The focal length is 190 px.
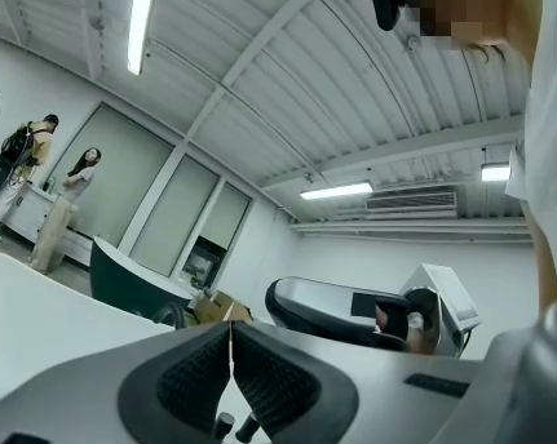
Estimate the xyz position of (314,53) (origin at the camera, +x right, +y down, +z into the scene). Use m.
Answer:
(0.407, -1.511, 1.498)

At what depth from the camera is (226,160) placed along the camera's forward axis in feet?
11.339

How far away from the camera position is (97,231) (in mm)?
2224

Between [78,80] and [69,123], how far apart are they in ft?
2.850

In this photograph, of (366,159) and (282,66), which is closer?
(282,66)

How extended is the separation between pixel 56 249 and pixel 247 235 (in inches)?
128.66

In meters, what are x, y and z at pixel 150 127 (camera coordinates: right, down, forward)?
(-2.156, -1.722, 2.745)

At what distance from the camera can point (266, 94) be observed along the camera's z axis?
207.8 cm

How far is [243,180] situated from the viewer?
3957mm

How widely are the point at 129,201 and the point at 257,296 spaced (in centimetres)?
311.3

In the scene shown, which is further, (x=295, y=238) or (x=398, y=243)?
(x=295, y=238)

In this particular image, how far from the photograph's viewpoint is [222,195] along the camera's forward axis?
3735mm

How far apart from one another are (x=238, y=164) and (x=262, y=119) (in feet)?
5.049

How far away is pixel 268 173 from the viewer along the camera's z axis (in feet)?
12.058

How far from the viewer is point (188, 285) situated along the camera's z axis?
10.318 ft

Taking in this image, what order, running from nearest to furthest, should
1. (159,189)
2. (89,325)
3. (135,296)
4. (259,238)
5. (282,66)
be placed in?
(89,325)
(135,296)
(282,66)
(159,189)
(259,238)

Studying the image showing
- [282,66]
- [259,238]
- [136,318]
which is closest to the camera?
[136,318]

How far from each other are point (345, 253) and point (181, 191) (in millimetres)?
3266

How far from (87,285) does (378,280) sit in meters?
4.283

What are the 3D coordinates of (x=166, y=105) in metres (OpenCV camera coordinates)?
(-1.734, -1.963, 2.561)

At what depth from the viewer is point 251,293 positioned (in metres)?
3.900

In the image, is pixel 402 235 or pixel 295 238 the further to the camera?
pixel 295 238

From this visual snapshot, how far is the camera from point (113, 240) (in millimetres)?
2387
